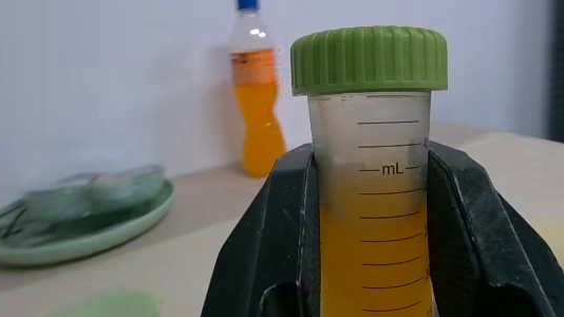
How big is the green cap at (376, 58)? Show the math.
Real size: about 3.2 cm
Endpoints: (292, 62), (446, 56)
Apparent size = sqrt((446 - 292)^2 + (62 - 56)^2) = 154 px
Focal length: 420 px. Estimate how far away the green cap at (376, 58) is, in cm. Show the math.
Distance = focal length * real size / apparent size = 420 * 3.2 / 154 = 8.7 cm
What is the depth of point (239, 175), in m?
0.604
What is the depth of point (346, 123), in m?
0.085
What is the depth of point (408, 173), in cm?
8.6
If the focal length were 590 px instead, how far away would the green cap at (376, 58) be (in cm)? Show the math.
Distance = focal length * real size / apparent size = 590 * 3.2 / 154 = 12.3 cm
